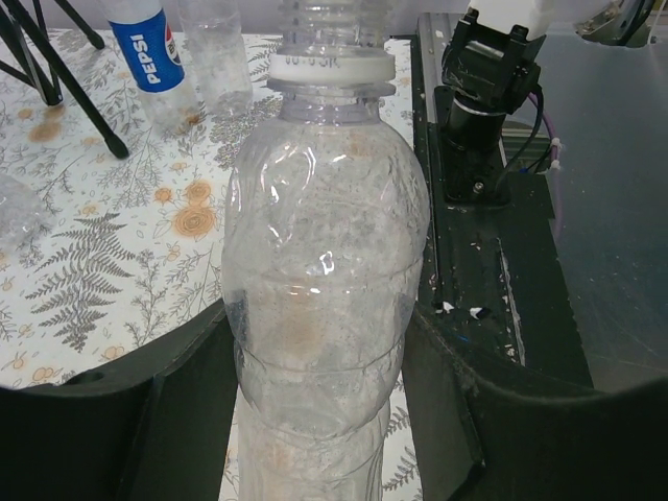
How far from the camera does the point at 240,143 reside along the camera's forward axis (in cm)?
50.1

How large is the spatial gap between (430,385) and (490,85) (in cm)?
36.1

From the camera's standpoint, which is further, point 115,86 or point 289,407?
point 115,86

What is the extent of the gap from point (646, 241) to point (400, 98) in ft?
1.08

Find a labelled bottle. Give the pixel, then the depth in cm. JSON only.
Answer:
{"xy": [150, 56], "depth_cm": 42.2}

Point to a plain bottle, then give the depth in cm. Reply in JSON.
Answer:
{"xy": [214, 52], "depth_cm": 46.3}

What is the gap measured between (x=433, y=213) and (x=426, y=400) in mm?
361

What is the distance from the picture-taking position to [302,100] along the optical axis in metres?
0.09

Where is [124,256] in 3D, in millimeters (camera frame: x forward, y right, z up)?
(413, -204, -2)

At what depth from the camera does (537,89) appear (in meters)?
0.39

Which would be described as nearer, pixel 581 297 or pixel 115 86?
pixel 581 297

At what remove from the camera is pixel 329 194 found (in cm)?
9.3

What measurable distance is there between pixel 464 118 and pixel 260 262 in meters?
0.41

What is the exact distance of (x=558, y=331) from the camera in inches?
14.27

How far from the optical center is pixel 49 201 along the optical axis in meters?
0.45

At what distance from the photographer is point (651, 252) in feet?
1.34

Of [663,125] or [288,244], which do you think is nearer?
[288,244]

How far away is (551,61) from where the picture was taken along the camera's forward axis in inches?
23.26

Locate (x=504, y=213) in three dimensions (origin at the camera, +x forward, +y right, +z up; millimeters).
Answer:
(436, 191, 44)
